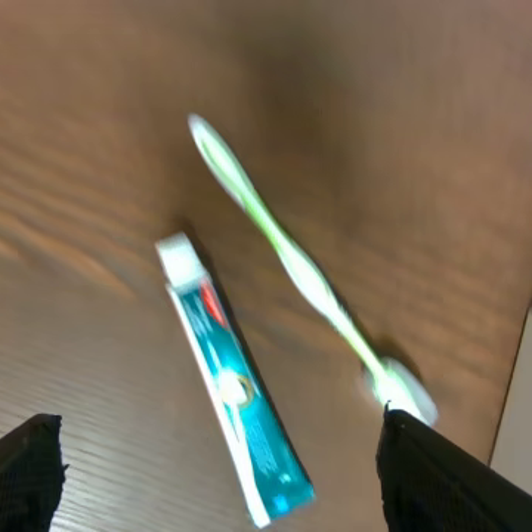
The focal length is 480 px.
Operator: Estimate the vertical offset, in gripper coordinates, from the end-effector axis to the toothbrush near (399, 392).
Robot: It's 8.8 cm down.
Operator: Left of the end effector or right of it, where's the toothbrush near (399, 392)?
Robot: That's right.
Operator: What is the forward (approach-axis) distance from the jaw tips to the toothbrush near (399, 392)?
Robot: Roughly 11.5 cm.
